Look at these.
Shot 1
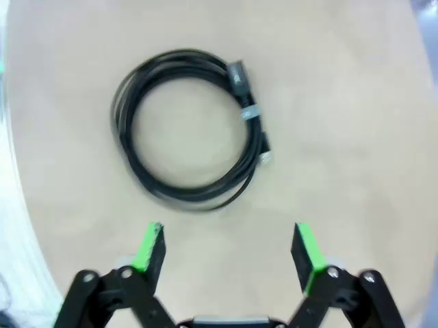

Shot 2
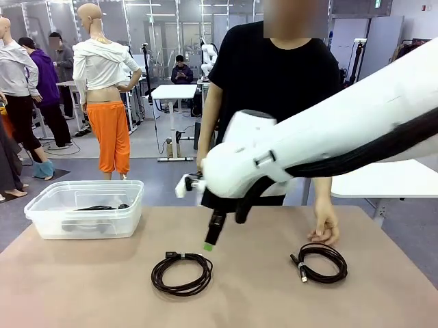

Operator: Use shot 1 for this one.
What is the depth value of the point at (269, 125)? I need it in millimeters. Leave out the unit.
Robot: 250
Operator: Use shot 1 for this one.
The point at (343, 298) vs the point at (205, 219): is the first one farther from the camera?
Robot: No.
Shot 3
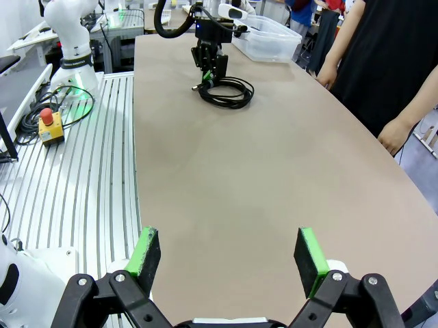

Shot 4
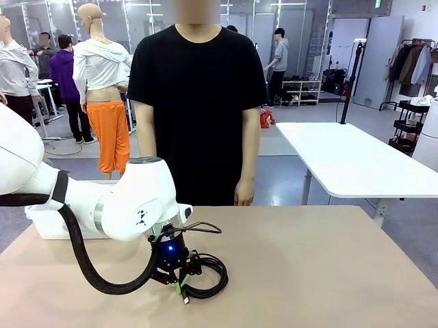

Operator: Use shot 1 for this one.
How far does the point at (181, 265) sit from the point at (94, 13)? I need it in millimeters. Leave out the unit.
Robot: 316
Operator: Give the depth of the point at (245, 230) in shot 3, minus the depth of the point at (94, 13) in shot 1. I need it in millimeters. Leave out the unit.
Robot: 120
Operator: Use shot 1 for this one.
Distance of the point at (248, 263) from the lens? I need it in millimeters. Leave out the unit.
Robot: 266
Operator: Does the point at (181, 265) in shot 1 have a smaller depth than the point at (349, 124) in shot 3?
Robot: Yes.
